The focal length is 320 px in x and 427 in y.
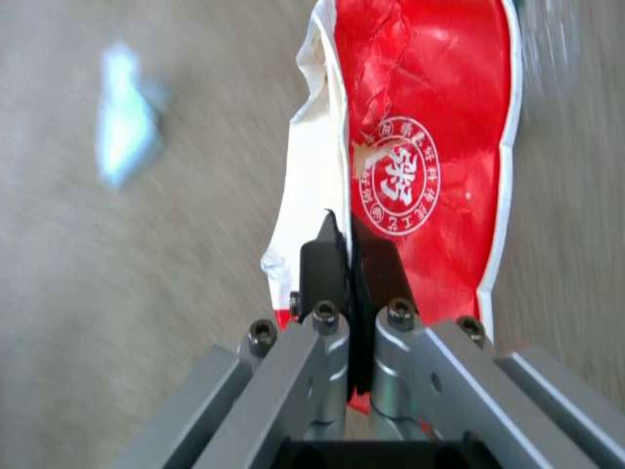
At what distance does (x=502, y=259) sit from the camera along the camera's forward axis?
0.19 meters

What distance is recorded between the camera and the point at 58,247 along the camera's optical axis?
0.38 meters

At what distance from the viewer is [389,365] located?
91 millimetres

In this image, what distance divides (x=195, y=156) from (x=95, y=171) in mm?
164

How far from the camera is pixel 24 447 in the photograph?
298 mm

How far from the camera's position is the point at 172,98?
38.0cm

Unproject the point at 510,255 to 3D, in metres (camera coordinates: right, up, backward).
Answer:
(0.121, -0.010, -0.192)

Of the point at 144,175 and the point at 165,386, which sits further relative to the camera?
the point at 144,175

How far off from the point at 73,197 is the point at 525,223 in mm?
481

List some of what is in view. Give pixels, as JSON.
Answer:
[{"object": "red wrapper", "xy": [424, 150]}]

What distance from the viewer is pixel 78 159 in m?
0.42

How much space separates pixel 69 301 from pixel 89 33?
1.271 feet

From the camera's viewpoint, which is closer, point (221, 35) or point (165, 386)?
point (165, 386)

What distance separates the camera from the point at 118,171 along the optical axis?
36.9 cm

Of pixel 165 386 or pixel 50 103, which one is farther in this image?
pixel 50 103

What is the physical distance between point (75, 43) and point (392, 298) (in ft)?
2.22

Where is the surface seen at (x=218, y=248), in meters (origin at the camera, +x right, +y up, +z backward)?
(-0.084, -0.009, -0.282)

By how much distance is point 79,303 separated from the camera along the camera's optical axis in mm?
330
